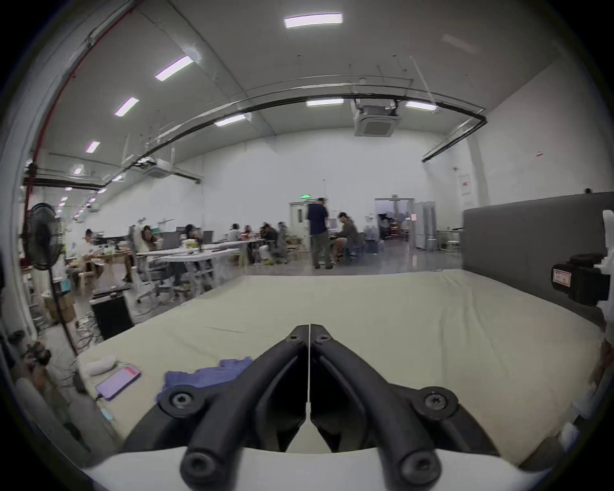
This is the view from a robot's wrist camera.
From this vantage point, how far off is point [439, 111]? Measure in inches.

Estimated at 172.7 in.

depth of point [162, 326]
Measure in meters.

Somewhere near 0.568 m.

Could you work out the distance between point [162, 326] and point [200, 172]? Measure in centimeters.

About 949.1 cm apart.

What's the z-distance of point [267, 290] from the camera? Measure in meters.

Around 1.135 m.

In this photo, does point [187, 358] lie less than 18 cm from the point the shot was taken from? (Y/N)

N

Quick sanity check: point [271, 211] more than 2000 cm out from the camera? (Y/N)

N

